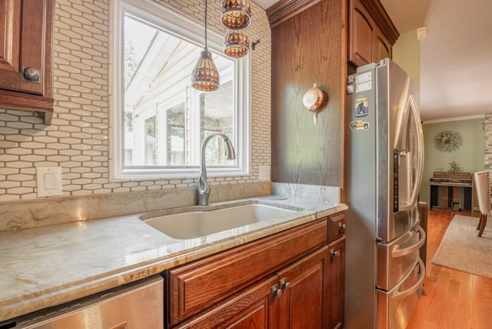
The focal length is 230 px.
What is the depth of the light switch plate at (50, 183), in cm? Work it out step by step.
Edges: (49, 166), (49, 196)
Physical span ≈ 12.4 cm
Span in the image = 196 - 166 = 30 px
Depth = focal length · physical span / span in the image = 230 · 12.4 / 30 = 95.1 cm
